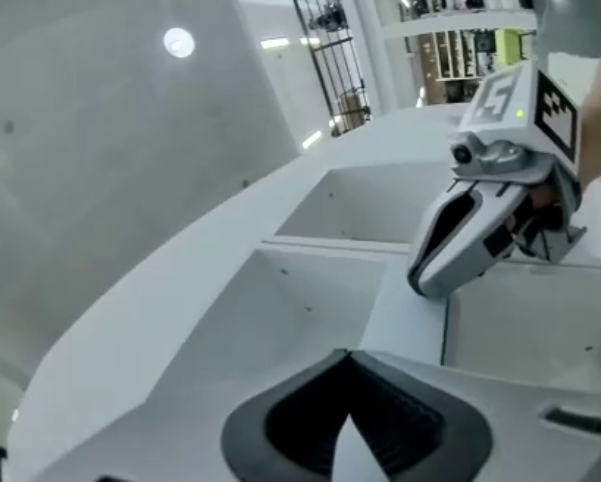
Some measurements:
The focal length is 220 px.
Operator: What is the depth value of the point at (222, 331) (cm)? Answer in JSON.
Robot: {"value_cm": 34}
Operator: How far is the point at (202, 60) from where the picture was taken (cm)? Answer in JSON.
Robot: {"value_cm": 322}
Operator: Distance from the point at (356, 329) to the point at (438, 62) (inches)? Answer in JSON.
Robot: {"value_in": 278}
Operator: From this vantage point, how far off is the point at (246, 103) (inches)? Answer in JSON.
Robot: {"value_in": 159}
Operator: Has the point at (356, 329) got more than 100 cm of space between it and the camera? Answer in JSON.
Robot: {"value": false}
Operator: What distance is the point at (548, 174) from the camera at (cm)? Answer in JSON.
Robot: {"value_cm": 9}
